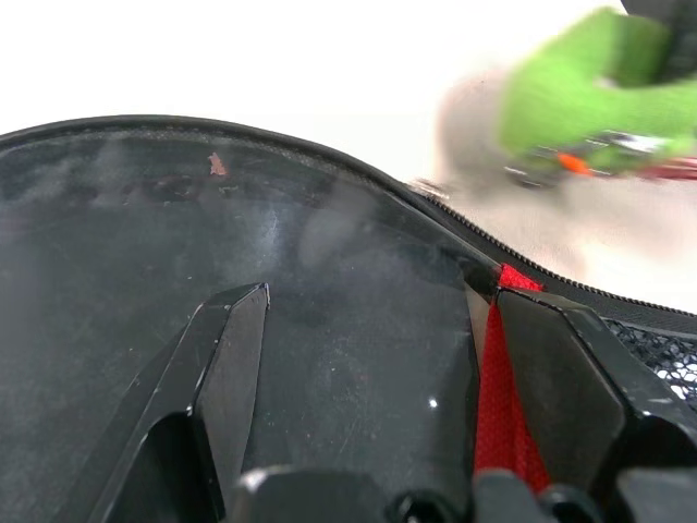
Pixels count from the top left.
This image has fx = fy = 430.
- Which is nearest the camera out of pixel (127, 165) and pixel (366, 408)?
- pixel (366, 408)
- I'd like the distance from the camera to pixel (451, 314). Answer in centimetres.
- about 11.0 centimeters
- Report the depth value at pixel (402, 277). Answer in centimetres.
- about 11.5 centimeters
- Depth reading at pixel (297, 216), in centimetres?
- about 12.3 centimeters
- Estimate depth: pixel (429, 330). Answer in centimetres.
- about 10.7 centimeters
